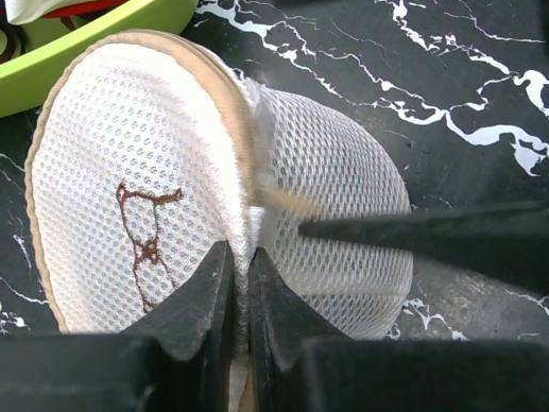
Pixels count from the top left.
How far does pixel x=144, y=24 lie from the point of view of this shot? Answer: About 26.9 centimetres
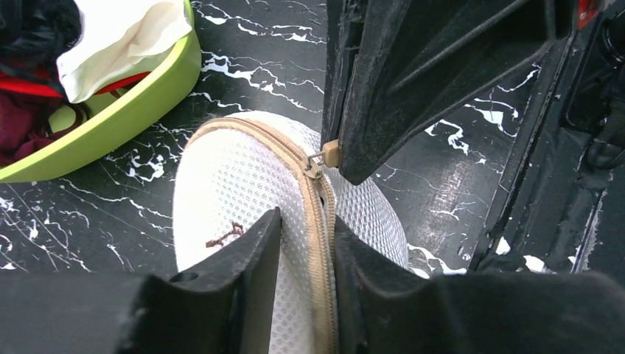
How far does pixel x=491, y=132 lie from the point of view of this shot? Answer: About 29.9 centimetres
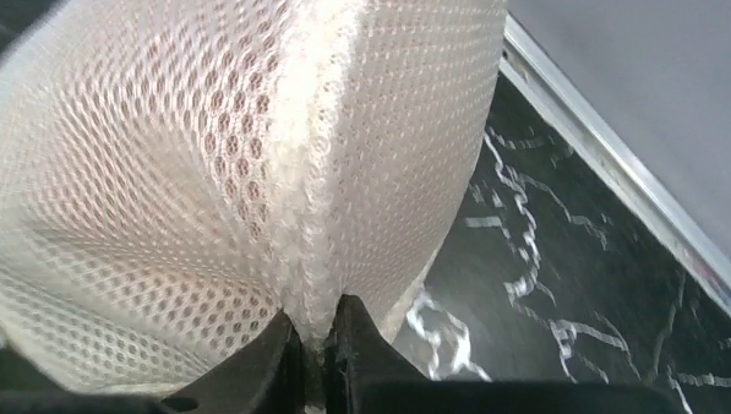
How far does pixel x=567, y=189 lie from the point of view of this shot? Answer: About 26.5 centimetres
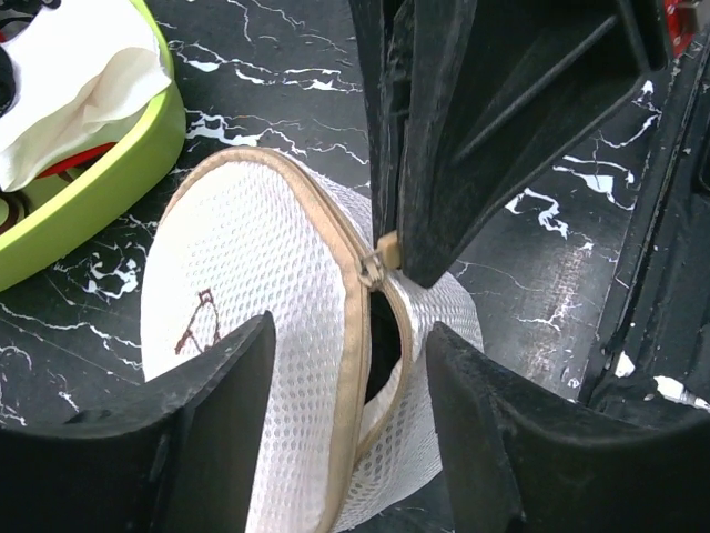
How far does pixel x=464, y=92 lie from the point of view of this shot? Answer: About 11.0 centimetres
